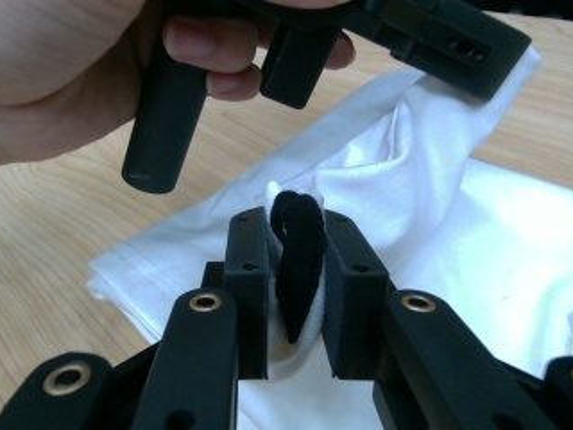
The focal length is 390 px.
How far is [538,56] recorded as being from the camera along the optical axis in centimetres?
15.2

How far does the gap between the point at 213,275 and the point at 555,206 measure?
0.182 meters

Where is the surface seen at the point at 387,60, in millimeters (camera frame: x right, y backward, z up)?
(84, -337, 131)

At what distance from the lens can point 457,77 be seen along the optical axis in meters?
0.139

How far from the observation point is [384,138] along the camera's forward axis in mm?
155

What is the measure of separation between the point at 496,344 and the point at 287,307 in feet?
0.352

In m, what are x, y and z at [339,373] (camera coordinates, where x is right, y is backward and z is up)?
(0.010, -0.078, -0.031)

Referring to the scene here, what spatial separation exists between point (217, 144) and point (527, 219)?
19.4 cm

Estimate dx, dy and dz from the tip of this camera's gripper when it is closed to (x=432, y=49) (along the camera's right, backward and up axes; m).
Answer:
(0.049, -0.019, 0.061)

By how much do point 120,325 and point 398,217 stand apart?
0.461 ft

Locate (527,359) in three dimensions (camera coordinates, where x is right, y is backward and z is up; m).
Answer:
(0.085, -0.146, -0.051)

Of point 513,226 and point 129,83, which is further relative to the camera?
point 513,226

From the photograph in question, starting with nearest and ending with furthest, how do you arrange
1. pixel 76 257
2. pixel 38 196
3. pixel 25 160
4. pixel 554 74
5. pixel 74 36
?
pixel 74 36
pixel 25 160
pixel 76 257
pixel 38 196
pixel 554 74

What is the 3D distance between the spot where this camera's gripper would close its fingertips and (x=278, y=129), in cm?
18.5

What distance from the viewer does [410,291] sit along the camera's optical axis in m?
0.075

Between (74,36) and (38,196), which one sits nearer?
(74,36)

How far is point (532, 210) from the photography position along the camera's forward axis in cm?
19.6

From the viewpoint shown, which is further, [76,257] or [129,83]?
[76,257]

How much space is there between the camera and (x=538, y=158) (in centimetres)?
23.7

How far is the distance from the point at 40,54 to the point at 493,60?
138mm

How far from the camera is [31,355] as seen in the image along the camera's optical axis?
7.06 inches

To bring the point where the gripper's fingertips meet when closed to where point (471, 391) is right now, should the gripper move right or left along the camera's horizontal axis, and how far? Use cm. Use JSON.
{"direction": "right", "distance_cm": 2.5}

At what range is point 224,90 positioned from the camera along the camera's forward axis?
14.3 centimetres

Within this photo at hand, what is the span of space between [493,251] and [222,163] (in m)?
0.167

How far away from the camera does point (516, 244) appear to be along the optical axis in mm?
188

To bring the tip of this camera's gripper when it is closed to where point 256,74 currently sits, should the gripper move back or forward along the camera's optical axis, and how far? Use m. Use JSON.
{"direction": "forward", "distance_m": 0.035}

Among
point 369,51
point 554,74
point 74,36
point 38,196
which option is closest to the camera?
point 74,36
